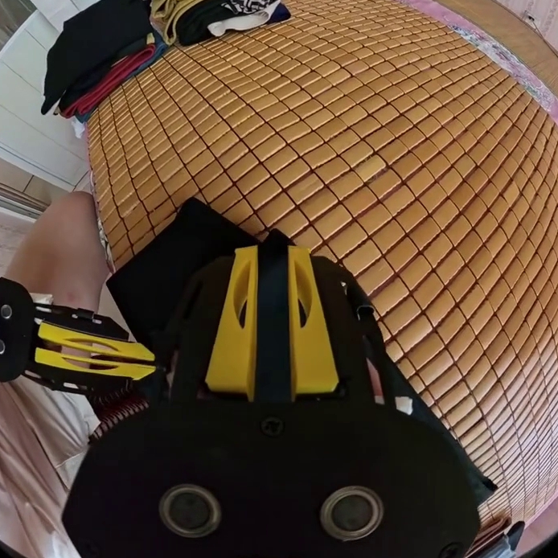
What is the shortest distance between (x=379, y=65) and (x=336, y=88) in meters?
0.107

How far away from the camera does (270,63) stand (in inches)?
10.58

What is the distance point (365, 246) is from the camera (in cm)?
23.0

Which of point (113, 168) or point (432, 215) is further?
point (113, 168)

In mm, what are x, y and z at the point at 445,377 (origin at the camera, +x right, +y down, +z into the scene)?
(187, 117, 205)

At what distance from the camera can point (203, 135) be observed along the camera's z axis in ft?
0.882

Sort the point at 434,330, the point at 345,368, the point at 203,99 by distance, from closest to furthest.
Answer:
1. the point at 345,368
2. the point at 434,330
3. the point at 203,99

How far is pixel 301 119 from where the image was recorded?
253 mm

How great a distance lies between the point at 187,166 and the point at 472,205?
1.266ft

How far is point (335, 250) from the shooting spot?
234 millimetres

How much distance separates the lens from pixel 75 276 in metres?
0.297

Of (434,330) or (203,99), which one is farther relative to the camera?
(203,99)

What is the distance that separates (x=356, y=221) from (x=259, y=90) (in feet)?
0.821

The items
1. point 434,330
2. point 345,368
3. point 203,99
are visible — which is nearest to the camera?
point 345,368

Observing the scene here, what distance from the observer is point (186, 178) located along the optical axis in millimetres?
268

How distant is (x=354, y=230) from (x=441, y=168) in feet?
0.512

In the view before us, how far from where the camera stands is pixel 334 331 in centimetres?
7.6

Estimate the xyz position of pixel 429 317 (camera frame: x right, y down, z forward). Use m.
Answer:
(0.164, 0.047, 0.215)

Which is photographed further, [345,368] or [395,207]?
[395,207]

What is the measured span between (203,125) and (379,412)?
36.6 centimetres

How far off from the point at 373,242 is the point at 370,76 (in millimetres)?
271

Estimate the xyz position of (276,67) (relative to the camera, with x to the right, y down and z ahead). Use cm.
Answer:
(-0.1, -34.3, 26.6)

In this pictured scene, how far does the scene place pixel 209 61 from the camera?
0.934ft
